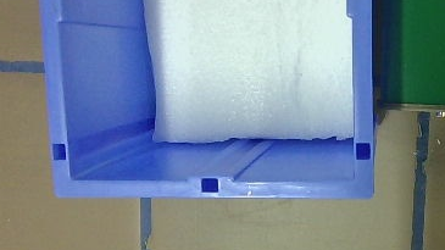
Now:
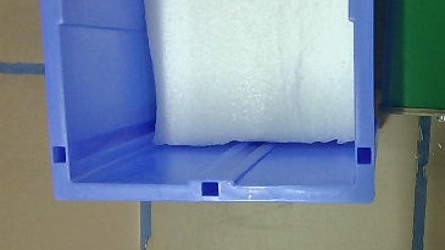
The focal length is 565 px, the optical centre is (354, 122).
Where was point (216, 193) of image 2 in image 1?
[216, 189]
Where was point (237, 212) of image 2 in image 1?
[236, 209]
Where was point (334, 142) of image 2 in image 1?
[333, 138]
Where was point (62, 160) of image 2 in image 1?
[62, 157]
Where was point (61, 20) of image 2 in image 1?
[60, 17]
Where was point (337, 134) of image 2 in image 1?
[336, 131]
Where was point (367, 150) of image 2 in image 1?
[366, 146]
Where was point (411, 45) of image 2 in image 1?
[409, 41]
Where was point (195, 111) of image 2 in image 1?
[195, 108]
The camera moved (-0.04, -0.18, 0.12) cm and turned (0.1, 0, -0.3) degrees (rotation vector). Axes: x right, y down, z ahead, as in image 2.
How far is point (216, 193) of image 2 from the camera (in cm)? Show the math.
Match in image 1: (216, 189)
Lens distortion: small
Corrected for the turn = (216, 189) rotated by (-0.1, 0, 0.3) degrees = (216, 189)
Disparity in y = 189 − 193 = -4 px, too small to triangulate
Estimated depth ≈ 34.7 cm
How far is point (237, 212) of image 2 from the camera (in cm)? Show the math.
Match in image 1: (236, 209)
Lens distortion: small
Corrected for the turn = (236, 209) rotated by (-0.1, 0, 0.3) degrees = (236, 209)
Disparity in y = 209 − 212 = -3 px, too small to triangulate
Estimated depth ≈ 49.4 cm
